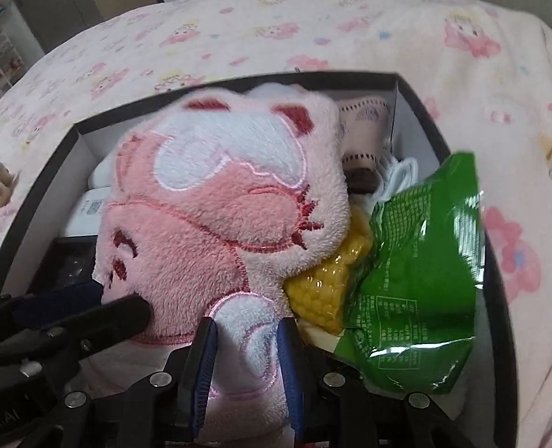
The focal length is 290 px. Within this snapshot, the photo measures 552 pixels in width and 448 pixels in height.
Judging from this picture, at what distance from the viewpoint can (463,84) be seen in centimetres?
22.3

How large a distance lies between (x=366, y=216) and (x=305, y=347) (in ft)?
0.225

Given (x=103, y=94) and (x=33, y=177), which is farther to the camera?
(x=103, y=94)

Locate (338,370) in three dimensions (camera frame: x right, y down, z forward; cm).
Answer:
(2.1, 4.6, 8.3)

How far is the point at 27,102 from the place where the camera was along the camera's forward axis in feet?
1.811

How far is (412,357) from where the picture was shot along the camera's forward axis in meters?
0.102

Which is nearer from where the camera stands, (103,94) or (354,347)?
(354,347)

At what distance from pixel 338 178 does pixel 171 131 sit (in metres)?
0.093

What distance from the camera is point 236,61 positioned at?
37.6cm

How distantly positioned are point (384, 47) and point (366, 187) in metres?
0.238

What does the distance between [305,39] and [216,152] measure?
0.361 meters

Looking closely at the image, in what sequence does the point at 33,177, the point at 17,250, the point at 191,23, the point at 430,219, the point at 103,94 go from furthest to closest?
the point at 191,23, the point at 103,94, the point at 33,177, the point at 17,250, the point at 430,219

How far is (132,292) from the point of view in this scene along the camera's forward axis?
0.406 feet

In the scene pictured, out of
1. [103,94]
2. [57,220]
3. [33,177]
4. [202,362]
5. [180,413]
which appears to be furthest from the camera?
[103,94]

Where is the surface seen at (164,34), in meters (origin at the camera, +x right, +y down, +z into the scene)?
(-0.227, -0.422, 0.492)

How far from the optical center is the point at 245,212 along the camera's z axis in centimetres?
11.7

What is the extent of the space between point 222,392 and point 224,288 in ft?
0.151

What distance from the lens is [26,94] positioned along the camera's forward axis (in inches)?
23.67

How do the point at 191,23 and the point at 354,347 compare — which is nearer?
the point at 354,347

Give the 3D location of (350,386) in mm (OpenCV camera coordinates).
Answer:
(22, 45, 70)

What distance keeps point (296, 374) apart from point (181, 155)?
112mm

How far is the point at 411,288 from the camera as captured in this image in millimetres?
104

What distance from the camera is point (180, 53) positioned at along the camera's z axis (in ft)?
1.406
